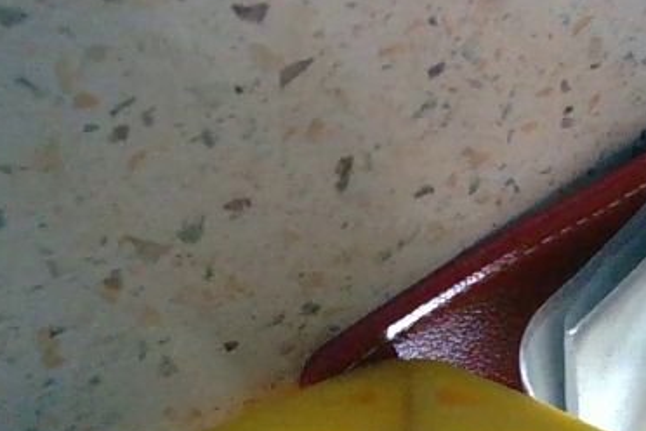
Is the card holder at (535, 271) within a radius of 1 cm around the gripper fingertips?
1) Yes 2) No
2
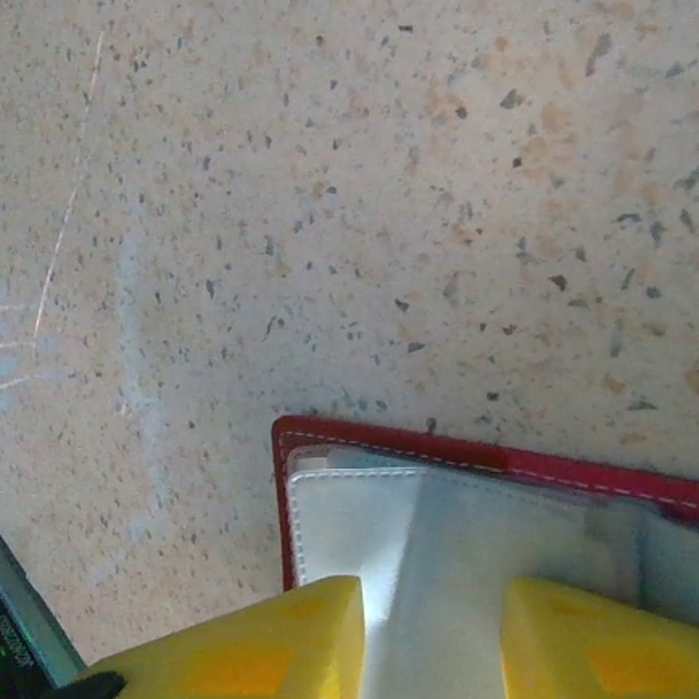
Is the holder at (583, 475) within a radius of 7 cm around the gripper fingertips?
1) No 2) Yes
2
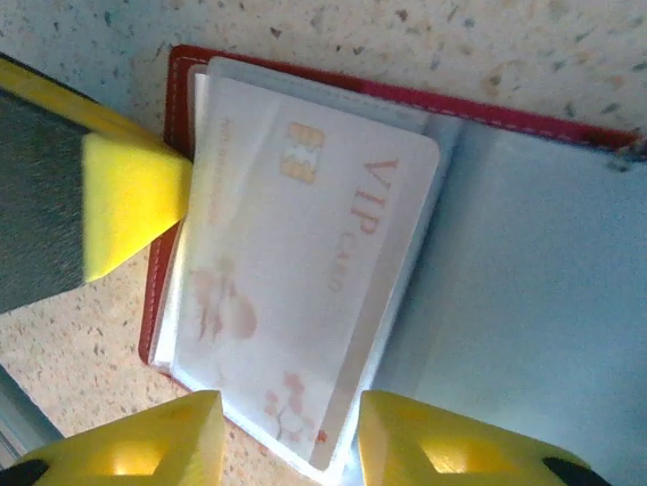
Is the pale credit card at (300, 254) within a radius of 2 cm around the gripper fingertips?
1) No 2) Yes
1
